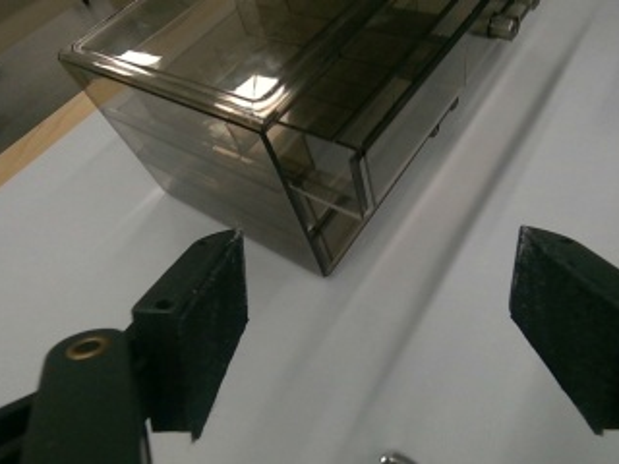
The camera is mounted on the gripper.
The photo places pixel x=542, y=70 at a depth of 269 millimeters.
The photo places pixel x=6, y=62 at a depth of 1833 millimeters.
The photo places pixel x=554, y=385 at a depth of 167 millimeters.
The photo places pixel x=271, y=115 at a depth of 140 millimeters.
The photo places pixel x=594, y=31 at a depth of 278 millimeters.
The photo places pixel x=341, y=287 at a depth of 215 millimeters.
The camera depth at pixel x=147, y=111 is 185 millimeters.
